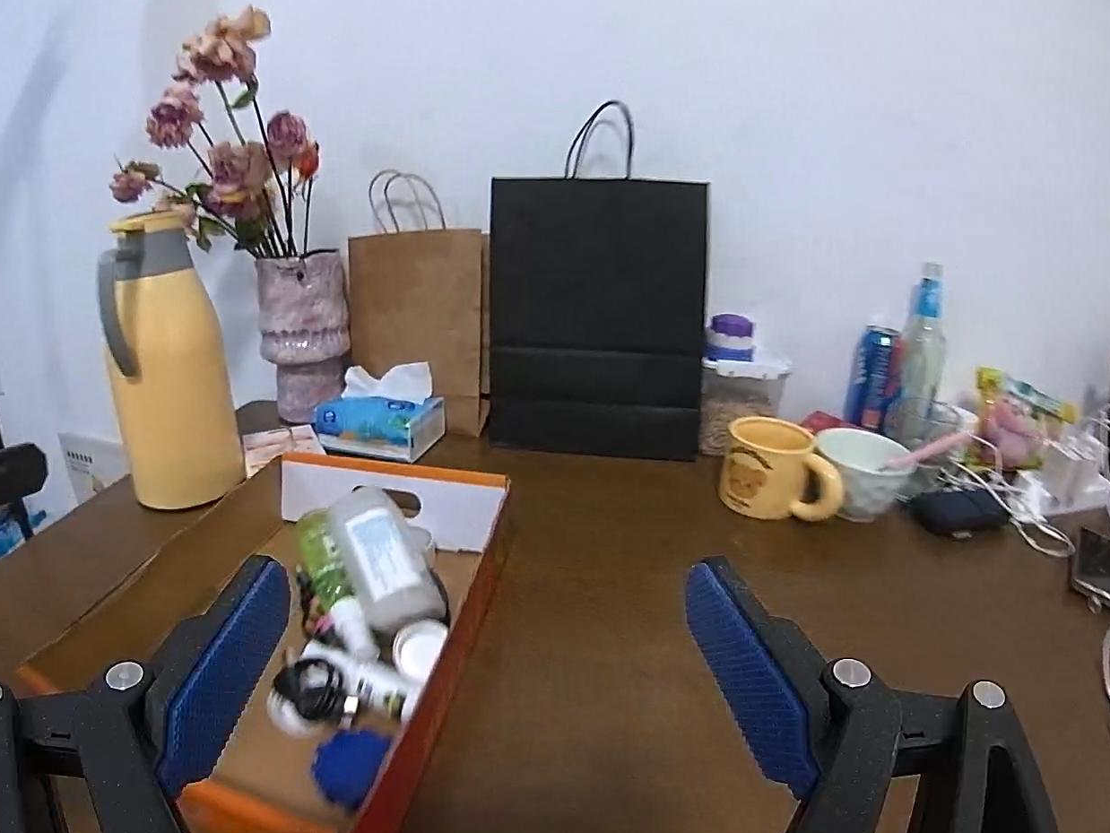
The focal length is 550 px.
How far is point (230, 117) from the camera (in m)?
0.663
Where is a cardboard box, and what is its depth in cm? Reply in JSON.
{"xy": [200, 556], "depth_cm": 37.9}
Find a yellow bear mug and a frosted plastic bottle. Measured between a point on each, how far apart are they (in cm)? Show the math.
Yellow bear mug: pixel (773, 455), depth ≈ 46.5 cm
Frosted plastic bottle: pixel (385, 564), depth ≈ 30.6 cm
Gap in the image plane ≈ 32.9 cm
Depth gap = 46.5 − 30.6 = 15.9 cm
Total distance = √(gap in the image plane² + depth gap²) = √(32.9² + 15.9²) = 36.5 cm
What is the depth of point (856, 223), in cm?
57.8
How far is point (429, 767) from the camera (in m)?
0.256
